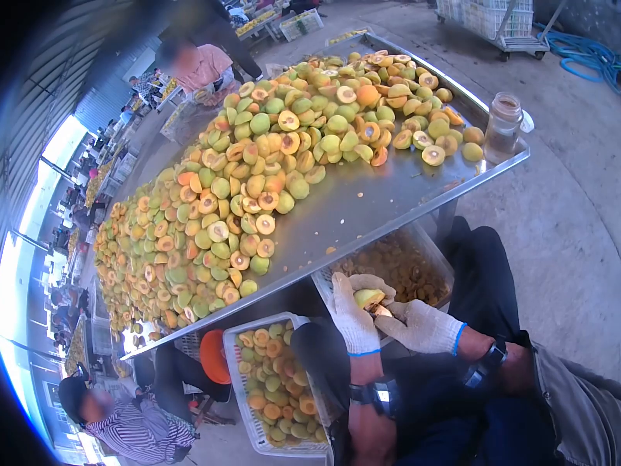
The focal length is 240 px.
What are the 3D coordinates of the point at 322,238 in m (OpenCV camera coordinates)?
(0.032, 0.015, 0.641)

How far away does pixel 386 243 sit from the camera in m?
0.90

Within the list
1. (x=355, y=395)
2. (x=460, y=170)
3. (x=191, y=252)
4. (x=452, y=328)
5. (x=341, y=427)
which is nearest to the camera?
(x=452, y=328)

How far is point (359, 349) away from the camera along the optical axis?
0.34 m

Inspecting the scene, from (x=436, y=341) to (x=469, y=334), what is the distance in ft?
0.18

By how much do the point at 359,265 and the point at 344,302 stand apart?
0.60 m

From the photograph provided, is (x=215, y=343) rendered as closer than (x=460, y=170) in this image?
No

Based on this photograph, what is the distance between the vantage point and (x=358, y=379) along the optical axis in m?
0.33

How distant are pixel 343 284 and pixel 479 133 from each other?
585 millimetres

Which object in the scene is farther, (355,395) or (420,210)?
(420,210)

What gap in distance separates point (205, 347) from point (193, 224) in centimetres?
60.3

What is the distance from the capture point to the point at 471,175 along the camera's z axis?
50.8 centimetres

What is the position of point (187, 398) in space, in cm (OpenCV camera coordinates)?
(-70.2, 84.6, 91.8)

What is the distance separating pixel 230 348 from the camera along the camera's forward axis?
84.4 centimetres

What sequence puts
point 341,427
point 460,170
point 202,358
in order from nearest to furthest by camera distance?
point 341,427
point 460,170
point 202,358

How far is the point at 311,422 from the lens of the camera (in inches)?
24.66

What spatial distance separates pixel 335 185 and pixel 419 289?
0.45 m

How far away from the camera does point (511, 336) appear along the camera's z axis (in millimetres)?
300

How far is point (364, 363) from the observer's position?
1.095 ft

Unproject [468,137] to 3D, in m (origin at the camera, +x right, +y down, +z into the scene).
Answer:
(0.431, -0.278, 0.524)

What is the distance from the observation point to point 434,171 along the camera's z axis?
1.862 ft

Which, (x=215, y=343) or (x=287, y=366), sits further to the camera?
(x=215, y=343)

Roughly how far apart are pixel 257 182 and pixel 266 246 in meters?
0.19
